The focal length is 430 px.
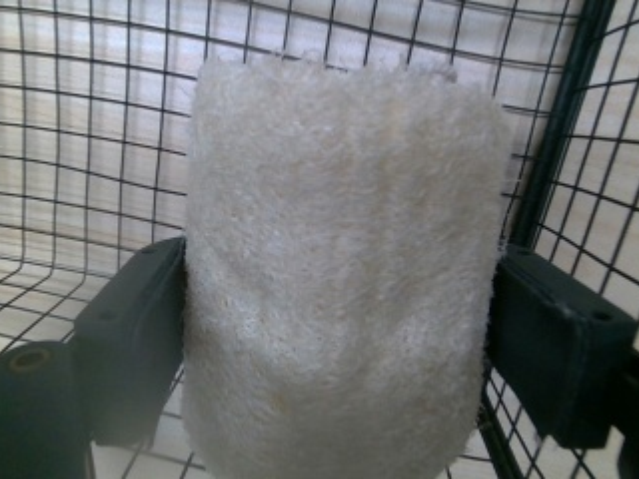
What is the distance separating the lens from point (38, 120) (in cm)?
14.8

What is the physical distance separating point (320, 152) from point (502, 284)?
0.05 metres

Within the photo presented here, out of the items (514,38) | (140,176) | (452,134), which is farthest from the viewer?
(140,176)

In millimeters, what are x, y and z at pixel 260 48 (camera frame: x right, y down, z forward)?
(-19, -60, 135)

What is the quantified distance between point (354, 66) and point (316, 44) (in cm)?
1.4

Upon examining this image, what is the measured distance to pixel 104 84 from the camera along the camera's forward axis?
0.469ft

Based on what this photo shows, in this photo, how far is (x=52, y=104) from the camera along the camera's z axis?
5.77 inches

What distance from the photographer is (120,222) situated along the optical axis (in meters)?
0.15

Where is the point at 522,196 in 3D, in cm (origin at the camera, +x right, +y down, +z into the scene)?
(6.3, -1.3, 14.0)

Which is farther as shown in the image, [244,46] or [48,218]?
[48,218]

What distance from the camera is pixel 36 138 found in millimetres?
150

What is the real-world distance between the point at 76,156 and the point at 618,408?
0.17m

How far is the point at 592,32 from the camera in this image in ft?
0.41

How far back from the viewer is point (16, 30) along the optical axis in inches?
5.54

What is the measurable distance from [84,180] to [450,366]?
139 millimetres

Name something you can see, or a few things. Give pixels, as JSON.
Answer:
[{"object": "basket mesh", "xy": [18, 150]}]

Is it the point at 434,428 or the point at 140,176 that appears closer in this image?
the point at 434,428

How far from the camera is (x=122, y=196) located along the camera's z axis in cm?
15.2
